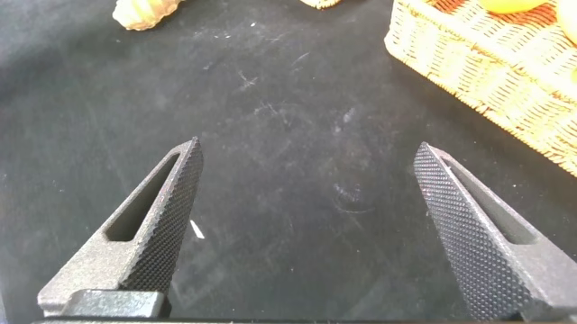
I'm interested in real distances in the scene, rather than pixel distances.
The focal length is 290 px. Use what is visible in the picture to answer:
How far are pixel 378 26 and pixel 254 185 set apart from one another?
0.23 meters

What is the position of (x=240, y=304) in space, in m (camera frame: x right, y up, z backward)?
(-0.038, -0.115, -0.240)

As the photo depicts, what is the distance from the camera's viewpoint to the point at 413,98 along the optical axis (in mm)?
284

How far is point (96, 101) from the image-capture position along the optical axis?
0.37 meters

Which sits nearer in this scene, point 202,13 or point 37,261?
point 37,261

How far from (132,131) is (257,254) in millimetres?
210

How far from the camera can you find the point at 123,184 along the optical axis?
12.20 inches

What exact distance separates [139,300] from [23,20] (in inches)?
25.00

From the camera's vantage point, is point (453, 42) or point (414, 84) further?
point (414, 84)

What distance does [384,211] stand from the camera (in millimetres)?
247

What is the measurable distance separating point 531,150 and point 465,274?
0.695ft

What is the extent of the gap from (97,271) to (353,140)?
237 millimetres

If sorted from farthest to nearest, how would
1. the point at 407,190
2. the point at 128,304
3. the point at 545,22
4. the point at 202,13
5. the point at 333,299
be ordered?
the point at 202,13, the point at 545,22, the point at 407,190, the point at 333,299, the point at 128,304

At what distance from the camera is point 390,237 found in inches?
9.34

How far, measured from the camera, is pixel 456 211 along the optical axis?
0.336 ft

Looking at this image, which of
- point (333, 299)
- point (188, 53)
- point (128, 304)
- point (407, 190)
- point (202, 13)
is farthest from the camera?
point (202, 13)

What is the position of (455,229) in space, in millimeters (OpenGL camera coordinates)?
(60, -23, -103)

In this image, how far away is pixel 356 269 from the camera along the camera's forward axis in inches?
9.15

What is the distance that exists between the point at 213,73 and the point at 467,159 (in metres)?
0.28

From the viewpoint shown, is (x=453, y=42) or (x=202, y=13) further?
(x=202, y=13)

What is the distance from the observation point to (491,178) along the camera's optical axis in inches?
9.45

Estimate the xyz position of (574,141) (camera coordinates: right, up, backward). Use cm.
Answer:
(20.7, 1.7, -20.9)

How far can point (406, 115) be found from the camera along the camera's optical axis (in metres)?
0.28
